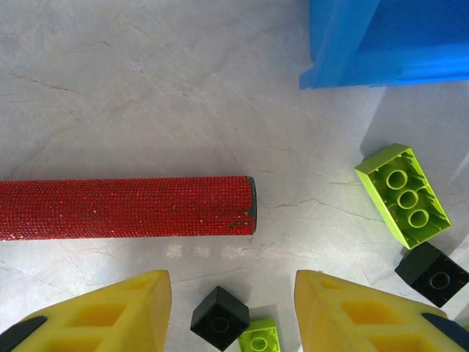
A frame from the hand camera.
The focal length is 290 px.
[request] If the image were flipped left-to-right, on which side of the long glittery red bar would the opaque lime-green lego seen at (393, 177) be, left or right?
Options: left | right
[reply] left
[request] If you rotated the image a half turn, which side of the long glittery red bar would the opaque lime-green lego seen at (393, 177) be on, left or right?
Options: left | right
[reply] left
